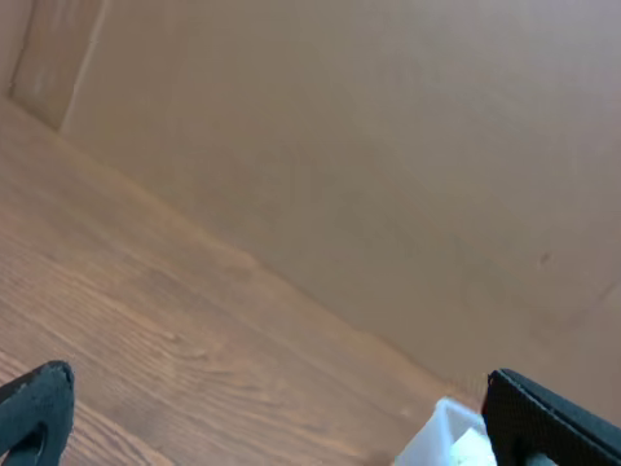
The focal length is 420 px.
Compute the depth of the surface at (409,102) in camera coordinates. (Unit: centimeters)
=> It's about 56.2 cm away.
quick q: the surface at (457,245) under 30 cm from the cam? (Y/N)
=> N
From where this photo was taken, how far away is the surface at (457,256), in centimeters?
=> 62.0 cm, roughly.
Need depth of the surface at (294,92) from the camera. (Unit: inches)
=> Roughly 22.7 in.
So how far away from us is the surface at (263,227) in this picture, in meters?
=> Roughly 0.643 m.
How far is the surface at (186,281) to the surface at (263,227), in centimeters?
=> I'd say 16.8 cm.
